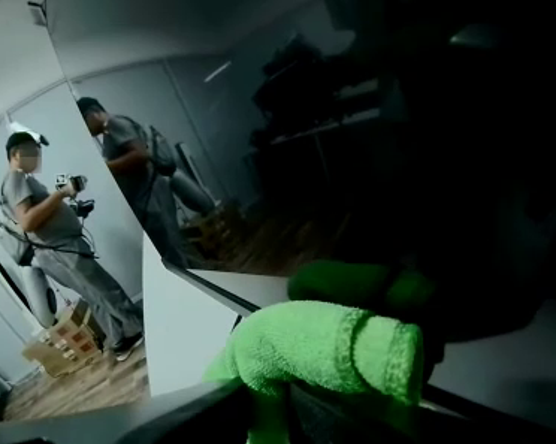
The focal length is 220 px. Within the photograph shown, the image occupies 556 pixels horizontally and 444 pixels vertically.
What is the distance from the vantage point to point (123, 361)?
4.190 ft

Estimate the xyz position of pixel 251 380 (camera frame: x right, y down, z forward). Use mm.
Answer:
(-12, 71, 86)

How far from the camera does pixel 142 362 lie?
1.217 meters

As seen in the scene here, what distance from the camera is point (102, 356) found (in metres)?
1.372

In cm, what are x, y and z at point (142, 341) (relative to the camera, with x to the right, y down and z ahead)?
(-105.4, 88.4, 141.8)

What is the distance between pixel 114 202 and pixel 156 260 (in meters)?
1.766

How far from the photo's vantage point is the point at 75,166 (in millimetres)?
1693

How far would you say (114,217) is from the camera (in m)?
1.929

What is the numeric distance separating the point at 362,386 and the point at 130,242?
2.479 meters

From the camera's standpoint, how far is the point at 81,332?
1418mm

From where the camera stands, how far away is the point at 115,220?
6.361ft

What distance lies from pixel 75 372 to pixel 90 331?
40.8 cm

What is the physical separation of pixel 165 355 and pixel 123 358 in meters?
1.604

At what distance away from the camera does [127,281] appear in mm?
2036

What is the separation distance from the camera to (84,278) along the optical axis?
101.0 centimetres

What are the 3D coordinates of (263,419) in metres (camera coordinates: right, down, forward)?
(-0.006, 0.092, 0.081)
